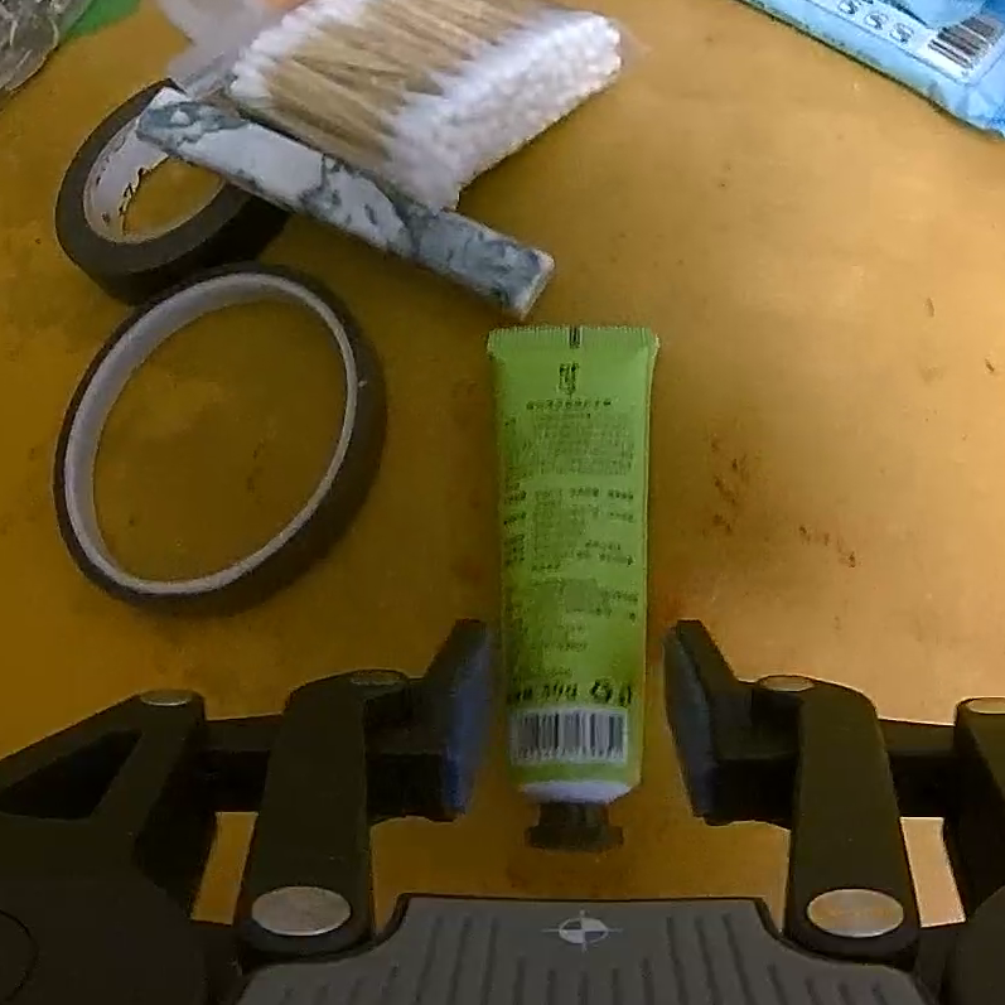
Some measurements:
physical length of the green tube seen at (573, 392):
0.096 m
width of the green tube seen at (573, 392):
0.025 m
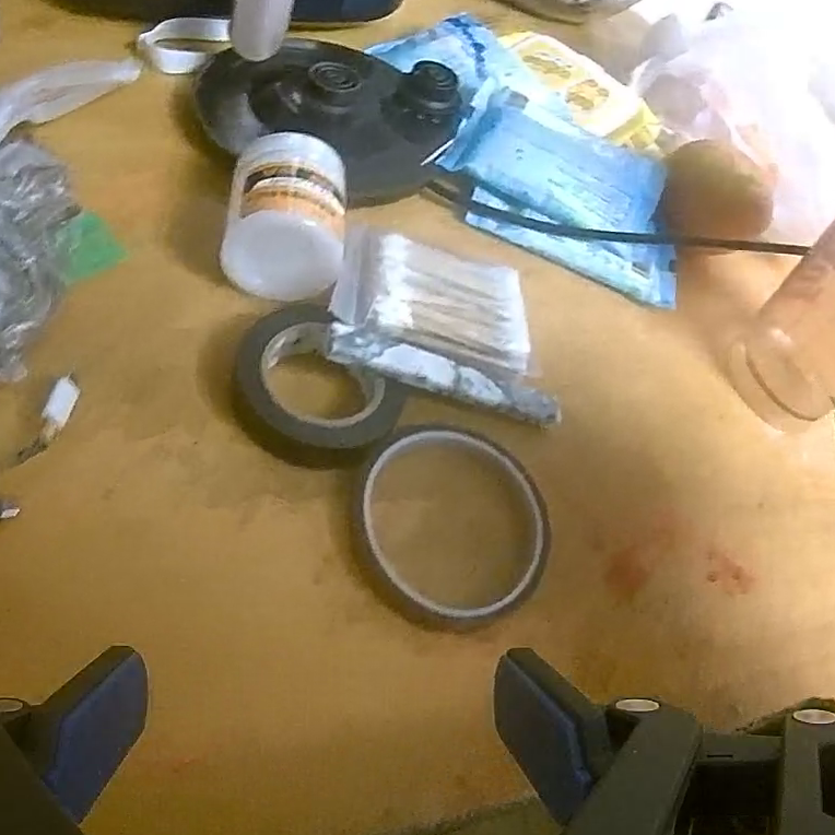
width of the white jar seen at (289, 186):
0.047 m
